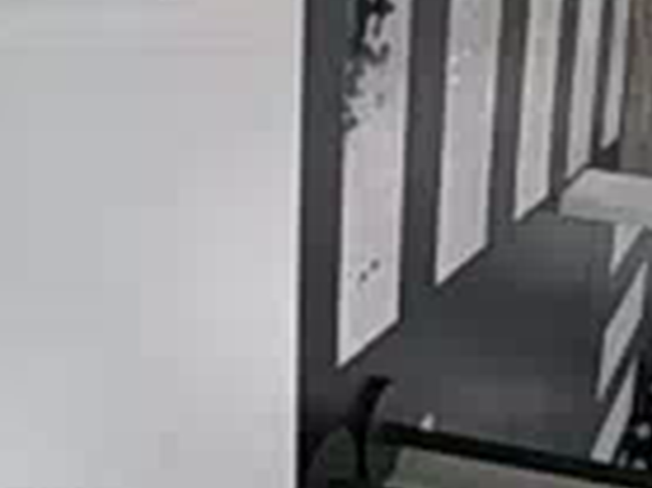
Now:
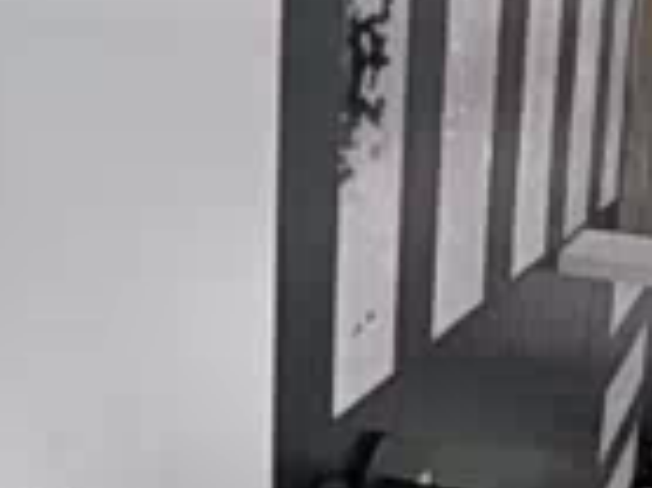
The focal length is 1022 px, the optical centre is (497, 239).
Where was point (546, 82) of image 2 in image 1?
[550, 23]
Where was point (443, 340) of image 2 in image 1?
[446, 285]
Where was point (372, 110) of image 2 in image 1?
[377, 58]
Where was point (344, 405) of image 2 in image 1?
[349, 353]
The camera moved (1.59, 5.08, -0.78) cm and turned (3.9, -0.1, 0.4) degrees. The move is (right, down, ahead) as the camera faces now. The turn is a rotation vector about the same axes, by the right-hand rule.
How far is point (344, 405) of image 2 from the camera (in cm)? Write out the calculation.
In image 1: (349, 353)
Lens distortion: small
With the camera's turn undone = (349, 353) rotated by (-3.9, 0.1, -0.4) degrees = (350, 425)
Parallax in y = 425 - 405 = 20 px
Pixels from centre = 425 - 239 = 186 px
Depth = (focal length * move down - pixels from centre * move ahead) / parallax = (1022 * 5.08 - 186 * (-0.78)) / 20 = (5191.76 - (-145.08)) / 20 = 5336.84 / 20 = 266.8 cm
